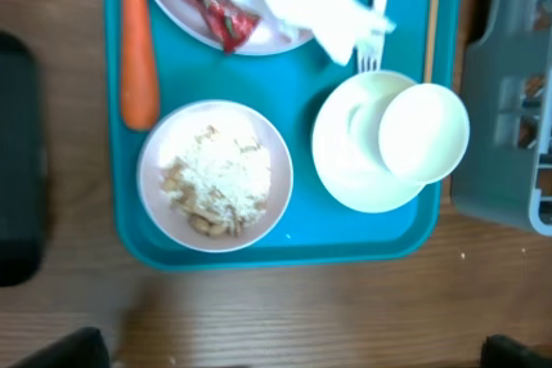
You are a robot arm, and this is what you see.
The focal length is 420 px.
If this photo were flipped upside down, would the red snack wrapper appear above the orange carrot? no
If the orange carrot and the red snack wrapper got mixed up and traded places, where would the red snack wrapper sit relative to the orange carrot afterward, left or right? left
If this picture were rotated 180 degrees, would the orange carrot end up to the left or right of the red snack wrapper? right
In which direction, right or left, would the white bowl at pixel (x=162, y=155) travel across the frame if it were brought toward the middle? right
